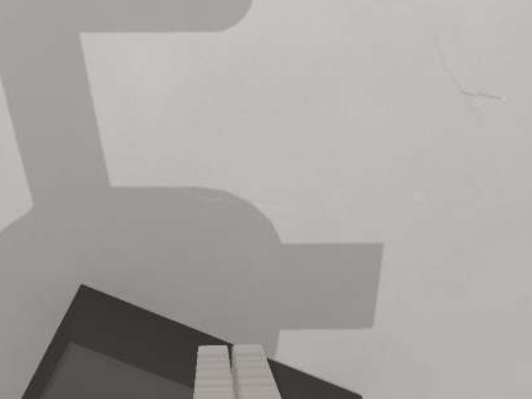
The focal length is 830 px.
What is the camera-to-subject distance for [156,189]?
0.560ft

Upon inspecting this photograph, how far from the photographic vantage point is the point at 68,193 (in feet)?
0.556

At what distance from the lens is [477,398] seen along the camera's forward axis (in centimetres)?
20.4

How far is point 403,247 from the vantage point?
0.599 feet

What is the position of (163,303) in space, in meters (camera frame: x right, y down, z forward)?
(-0.023, 0.023, 0.184)

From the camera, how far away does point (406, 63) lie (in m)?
0.163

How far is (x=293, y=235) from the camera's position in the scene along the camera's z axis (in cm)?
17.9

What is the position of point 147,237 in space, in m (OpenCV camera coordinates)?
(-0.025, 0.008, 0.176)

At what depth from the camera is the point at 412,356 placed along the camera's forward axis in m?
0.197

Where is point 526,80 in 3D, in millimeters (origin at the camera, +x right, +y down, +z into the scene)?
(51, -23, 167)

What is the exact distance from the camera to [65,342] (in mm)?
165

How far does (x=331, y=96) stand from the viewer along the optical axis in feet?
0.541
